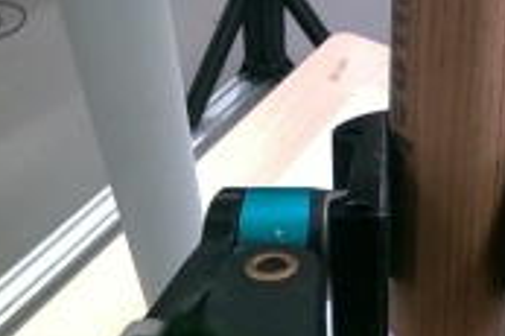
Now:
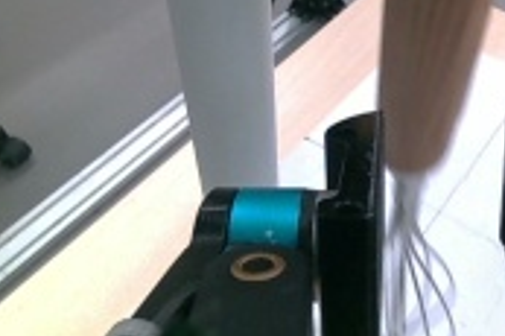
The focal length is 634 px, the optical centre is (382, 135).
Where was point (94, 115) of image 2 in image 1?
[43, 192]
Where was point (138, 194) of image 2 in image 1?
[89, 273]
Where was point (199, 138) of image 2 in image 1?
[129, 222]
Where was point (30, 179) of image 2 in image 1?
out of view
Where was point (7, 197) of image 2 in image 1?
out of view
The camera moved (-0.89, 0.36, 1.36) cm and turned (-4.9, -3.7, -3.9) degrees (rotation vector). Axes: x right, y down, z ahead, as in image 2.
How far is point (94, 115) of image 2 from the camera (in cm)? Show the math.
Match in image 1: (43, 192)
Lens distortion: small
Without the rotation = (43, 192) rotated by (4.9, 3.7, 3.9) degrees = (94, 116)
Parallax in y = 116 - 115 = 1 px, too small to triangulate
Depth by eye ≈ 136.8 cm
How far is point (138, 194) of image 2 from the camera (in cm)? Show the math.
Match in image 1: (89, 273)
Lens distortion: small
Without the rotation = (89, 273) rotated by (4.9, 3.7, 3.9) degrees = (134, 196)
Parallax in x = 134 - 138 = -4 px, too small to triangulate
Depth by eye ≈ 50.8 cm
